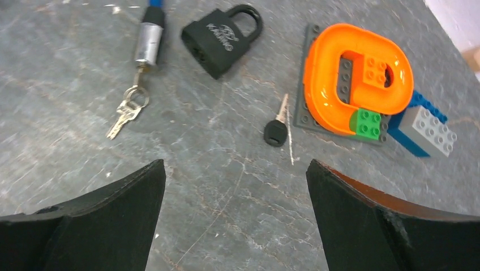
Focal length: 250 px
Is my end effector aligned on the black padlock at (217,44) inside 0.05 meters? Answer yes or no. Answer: Yes
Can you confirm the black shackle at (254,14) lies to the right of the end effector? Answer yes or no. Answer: Yes
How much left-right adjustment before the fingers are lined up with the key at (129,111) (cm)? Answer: 10.1 centimeters to the left
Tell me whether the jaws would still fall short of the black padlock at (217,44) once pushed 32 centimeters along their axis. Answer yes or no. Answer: No
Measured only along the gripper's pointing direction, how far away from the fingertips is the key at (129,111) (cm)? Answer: About 8.1 centimeters
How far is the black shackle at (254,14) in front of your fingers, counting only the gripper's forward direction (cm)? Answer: About 19.0 centimeters
